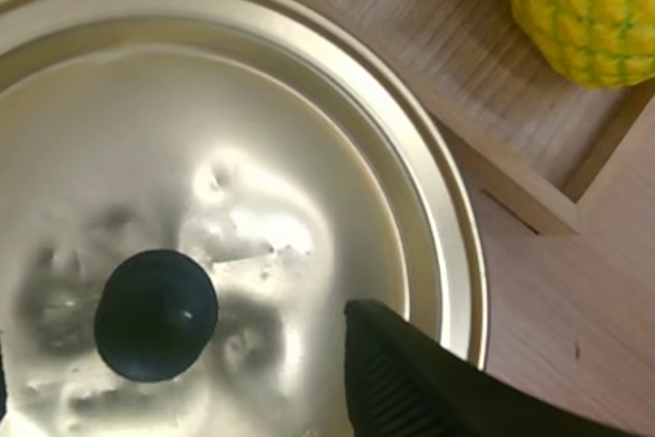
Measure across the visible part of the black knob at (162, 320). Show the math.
Actual span ≈ 2.5 cm
Endpoints: (106, 283), (203, 348)
Apparent span = √((203 - 106)² + (348 - 283)²) = 117 px
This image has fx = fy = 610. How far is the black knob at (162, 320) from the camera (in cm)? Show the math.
Depth = focal length × actual span / apparent span = 610 × 2.5 / 117 = 13.0 cm
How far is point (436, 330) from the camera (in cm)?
15.9
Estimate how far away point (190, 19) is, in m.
0.151
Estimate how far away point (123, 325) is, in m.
0.121
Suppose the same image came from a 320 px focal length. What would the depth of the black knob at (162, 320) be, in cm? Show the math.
Depth = focal length × actual span / apparent span = 320 × 2.5 / 117 = 6.8 cm
